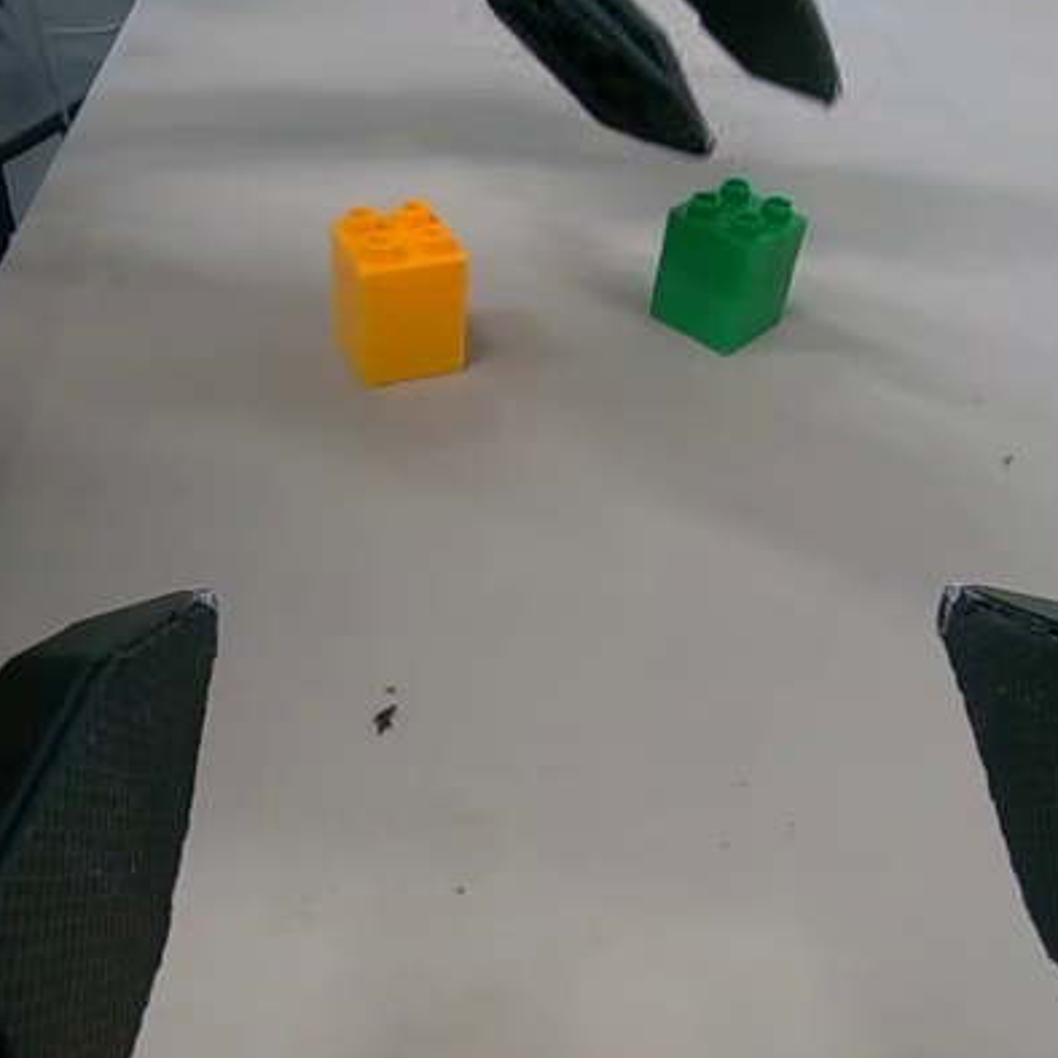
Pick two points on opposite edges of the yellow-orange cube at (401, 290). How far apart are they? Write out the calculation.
Physical span ≈ 4.7 cm
Endpoints: (396, 214), (407, 380)
Span in pixels = √((407 - 396)² + (380 - 214)²) = 166 px
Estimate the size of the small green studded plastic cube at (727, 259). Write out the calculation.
Physical span ≈ 5.1 cm
Endpoints: (705, 346), (747, 185)
Span in pixels = √((747 - 705)² + (346 - 185)²) = 166 px
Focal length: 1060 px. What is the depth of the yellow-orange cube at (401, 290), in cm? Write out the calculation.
Depth = focal length × physical span / span in pixels = 1060 × 4.7 / 166 = 30.0 cm
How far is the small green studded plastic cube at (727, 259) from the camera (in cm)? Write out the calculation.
Depth = focal length × physical span / span in pixels = 1060 × 5.1 / 166 = 32.6 cm
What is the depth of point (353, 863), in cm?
19.3
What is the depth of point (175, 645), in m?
0.09
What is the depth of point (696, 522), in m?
0.27
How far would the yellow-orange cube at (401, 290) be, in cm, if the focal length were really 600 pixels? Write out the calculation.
Depth = focal length × physical span / span in pixels = 600 × 4.7 / 166 = 17.0 cm
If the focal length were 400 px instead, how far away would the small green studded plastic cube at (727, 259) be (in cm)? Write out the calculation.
Depth = focal length × physical span / span in pixels = 400 × 5.1 / 166 = 12.3 cm
